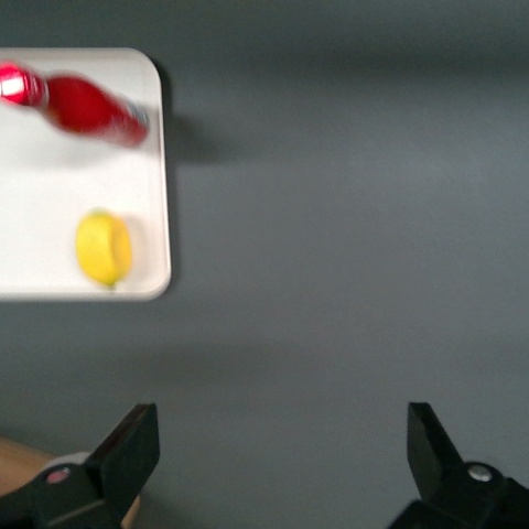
Question: Compute the left/right, up/down and forward/back components of the move to the coke bottle seen at (85, 105), in the hand frame. I need it in inches. Digits only. Use signs: + is right and up and forward.
Answer: -6.6, 6.2, 8.1

Question: Compute the left/right, up/down and forward/back components of the move to the yellow lemon seen at (105, 247), in the hand frame. I need it in inches. Digits only. Positive means right and up and forward.
Answer: -7.7, 1.4, 11.2

